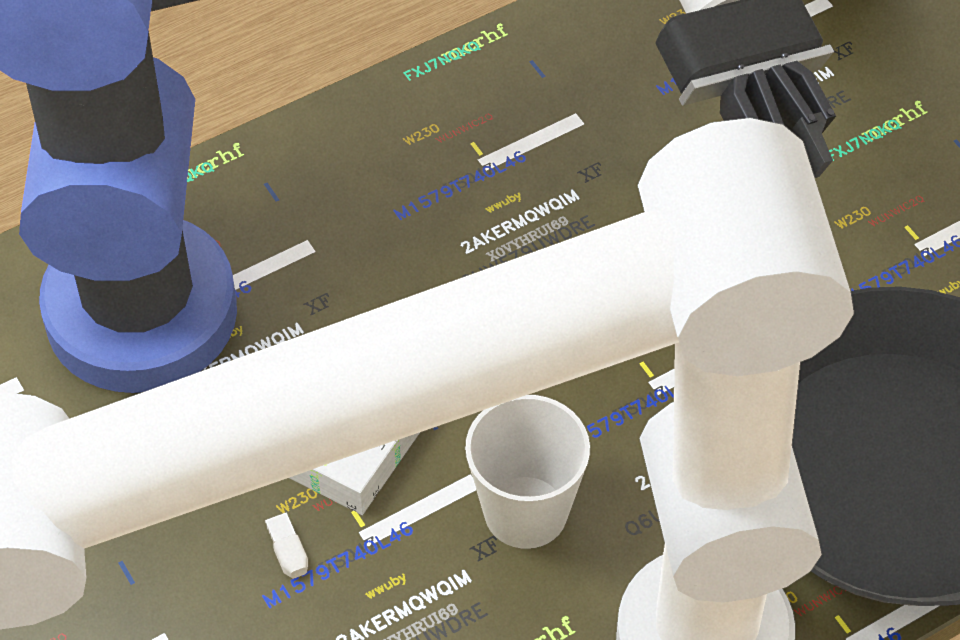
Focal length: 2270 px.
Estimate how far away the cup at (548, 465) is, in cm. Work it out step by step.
Real size ≈ 7.3 cm
Edges: (476, 487), (589, 453)
Apparent size = √((589 − 476)² + (487 − 453)²) = 118 px
Distance = focal length × real size ÷ apparent size = 2270 × 7.3 ÷ 118 = 140.4 cm
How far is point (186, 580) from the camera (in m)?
1.447
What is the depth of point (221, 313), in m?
1.524
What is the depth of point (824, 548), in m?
1.454
